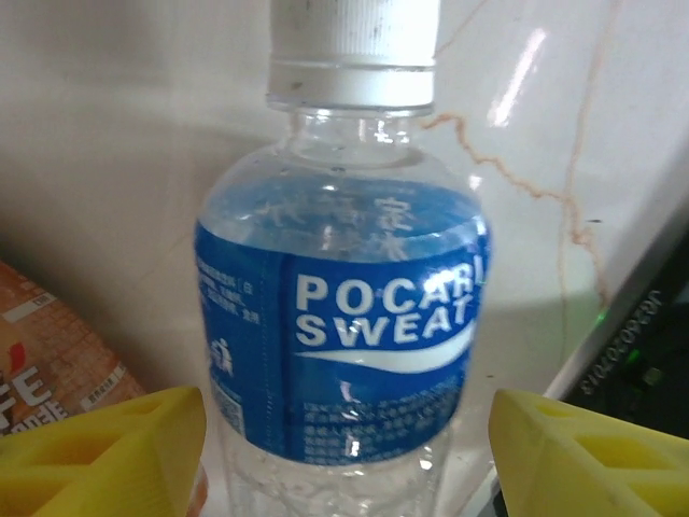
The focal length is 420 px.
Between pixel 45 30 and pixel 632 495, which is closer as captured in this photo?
pixel 632 495

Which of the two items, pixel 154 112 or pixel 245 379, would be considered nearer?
pixel 245 379

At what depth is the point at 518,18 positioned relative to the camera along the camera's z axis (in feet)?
0.34

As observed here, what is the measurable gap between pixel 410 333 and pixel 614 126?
8.7 centimetres

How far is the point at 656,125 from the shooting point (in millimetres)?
114

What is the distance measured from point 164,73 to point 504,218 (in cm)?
10.3

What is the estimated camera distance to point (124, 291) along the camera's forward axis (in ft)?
0.46

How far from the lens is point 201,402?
0.304 ft

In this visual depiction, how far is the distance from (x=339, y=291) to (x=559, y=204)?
0.278 ft

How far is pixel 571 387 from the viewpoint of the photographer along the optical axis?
15.6cm

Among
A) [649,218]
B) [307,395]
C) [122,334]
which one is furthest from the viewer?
[122,334]

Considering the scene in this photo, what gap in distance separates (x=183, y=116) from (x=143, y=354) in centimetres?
8.7

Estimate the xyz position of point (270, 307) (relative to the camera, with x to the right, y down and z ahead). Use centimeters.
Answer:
(-1.3, 0.9, 7.7)

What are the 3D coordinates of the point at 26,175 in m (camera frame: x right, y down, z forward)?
(-0.092, -0.024, 0.122)

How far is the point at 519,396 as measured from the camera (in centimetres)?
8.5

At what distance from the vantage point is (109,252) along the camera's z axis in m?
0.13

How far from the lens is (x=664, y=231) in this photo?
127 mm

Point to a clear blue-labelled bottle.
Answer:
(345, 323)
